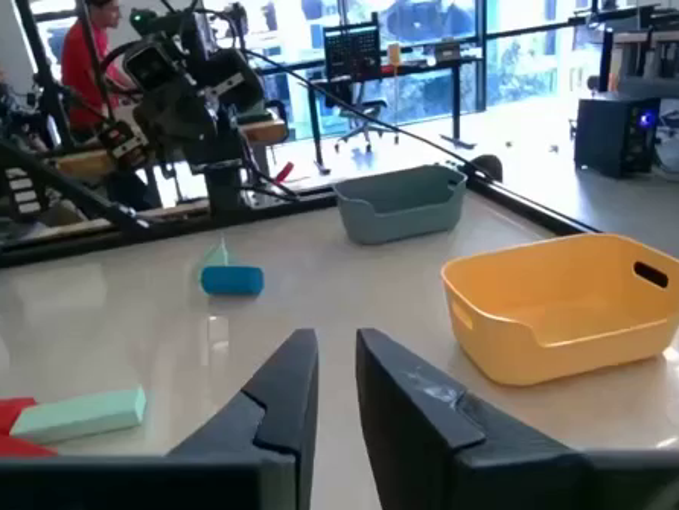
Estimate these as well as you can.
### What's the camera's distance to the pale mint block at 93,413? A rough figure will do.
35 cm.

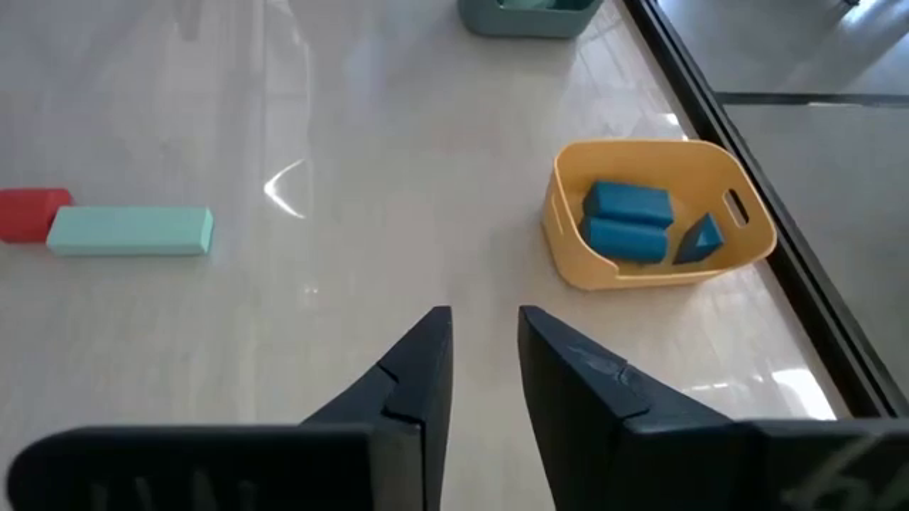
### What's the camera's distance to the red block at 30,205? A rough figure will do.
29 cm.

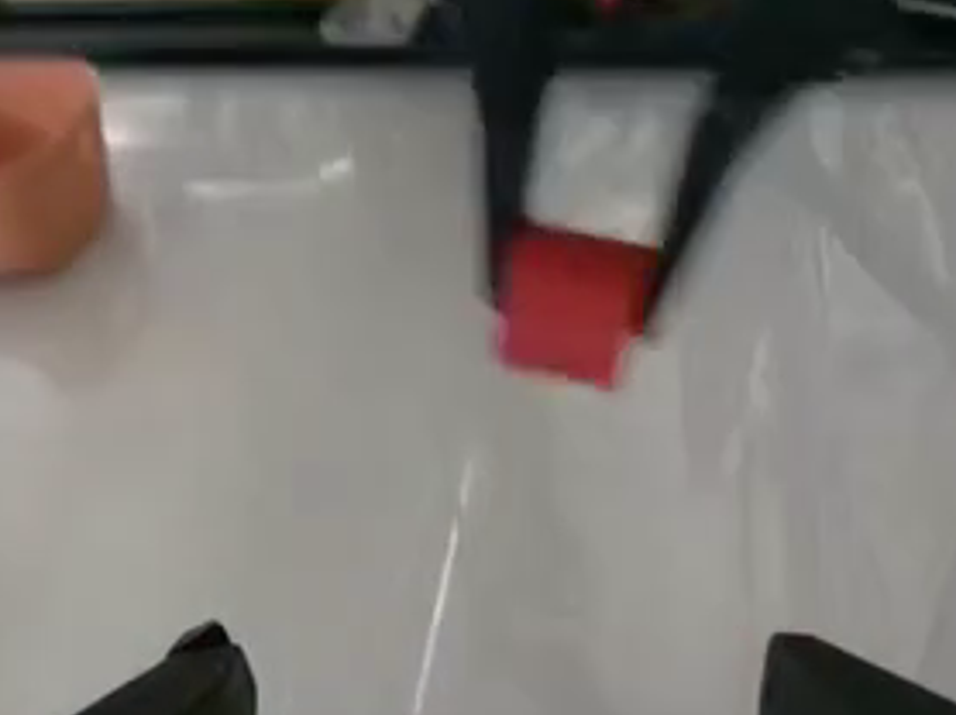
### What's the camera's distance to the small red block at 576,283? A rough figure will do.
24 cm.

